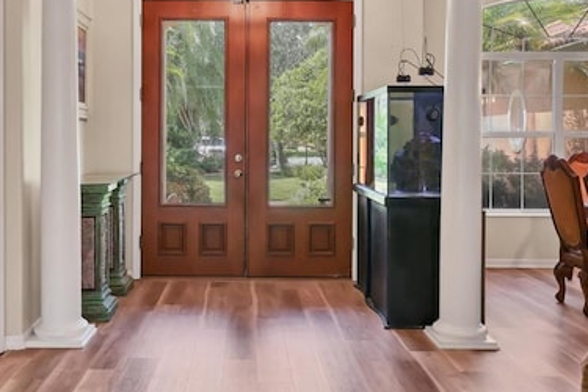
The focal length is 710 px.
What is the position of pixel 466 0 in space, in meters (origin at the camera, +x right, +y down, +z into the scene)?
(1.01, -1.16, 4.21)

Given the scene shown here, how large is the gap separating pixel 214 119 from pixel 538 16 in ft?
11.1

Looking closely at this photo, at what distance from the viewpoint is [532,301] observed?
5619 millimetres

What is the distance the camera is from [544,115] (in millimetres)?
7104

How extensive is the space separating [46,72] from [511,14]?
4.77 metres

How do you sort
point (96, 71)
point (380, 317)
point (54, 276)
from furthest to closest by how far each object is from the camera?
point (96, 71), point (380, 317), point (54, 276)

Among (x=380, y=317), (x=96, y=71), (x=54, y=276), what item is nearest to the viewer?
(x=54, y=276)

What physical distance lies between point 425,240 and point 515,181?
8.96ft

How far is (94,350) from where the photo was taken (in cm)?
410

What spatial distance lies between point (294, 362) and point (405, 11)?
3600 millimetres

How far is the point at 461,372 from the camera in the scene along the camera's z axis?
390 centimetres

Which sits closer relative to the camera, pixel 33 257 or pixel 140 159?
pixel 33 257

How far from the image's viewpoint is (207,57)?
20.3 ft

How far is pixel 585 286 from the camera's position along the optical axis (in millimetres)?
5225

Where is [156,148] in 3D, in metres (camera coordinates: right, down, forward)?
(-1.23, -0.42, 6.19)

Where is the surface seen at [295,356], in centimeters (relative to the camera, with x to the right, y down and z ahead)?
(0, 91, 408)

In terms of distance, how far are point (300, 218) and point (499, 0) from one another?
2848mm

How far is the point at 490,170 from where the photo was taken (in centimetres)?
709

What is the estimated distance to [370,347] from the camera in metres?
4.31

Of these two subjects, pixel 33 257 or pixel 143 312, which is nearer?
pixel 33 257

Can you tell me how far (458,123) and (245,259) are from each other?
2.71 m

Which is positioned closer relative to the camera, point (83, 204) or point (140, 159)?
point (83, 204)

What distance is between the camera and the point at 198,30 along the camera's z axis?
20.2ft
